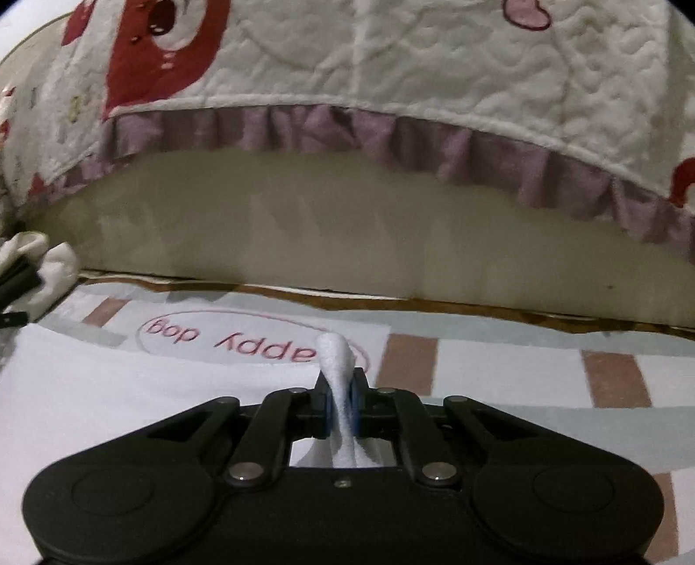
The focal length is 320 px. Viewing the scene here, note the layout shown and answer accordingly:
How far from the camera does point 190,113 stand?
26.3cm

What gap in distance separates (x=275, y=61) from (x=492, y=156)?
19.1cm

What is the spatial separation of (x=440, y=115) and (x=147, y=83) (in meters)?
0.29

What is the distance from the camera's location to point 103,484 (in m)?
0.04

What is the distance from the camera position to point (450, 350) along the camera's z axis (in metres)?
0.24

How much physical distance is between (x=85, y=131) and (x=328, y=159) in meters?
0.39

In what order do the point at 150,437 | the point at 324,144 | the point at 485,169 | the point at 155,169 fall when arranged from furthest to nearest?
1. the point at 155,169
2. the point at 324,144
3. the point at 485,169
4. the point at 150,437

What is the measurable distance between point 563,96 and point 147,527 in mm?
272

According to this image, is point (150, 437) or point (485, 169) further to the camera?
point (485, 169)

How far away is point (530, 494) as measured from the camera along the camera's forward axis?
1.67 inches

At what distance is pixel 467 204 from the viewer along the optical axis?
0.810ft

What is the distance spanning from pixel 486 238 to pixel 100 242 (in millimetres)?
590

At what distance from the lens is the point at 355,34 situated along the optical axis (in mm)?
195

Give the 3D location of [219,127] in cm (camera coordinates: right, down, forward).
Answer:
(-12.1, -15.1, 27.2)

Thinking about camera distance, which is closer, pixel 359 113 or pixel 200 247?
pixel 359 113

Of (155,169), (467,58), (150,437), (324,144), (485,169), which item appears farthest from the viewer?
(155,169)

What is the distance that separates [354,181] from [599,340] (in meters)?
0.26

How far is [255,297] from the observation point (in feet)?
1.11

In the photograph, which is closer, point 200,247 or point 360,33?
point 360,33

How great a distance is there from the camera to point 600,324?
0.791ft

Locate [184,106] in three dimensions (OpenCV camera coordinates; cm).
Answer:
(-15.8, -17.6, 25.8)

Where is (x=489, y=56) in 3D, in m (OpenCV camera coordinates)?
(0.096, -0.156, 0.167)

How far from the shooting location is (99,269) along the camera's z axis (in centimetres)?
48.4
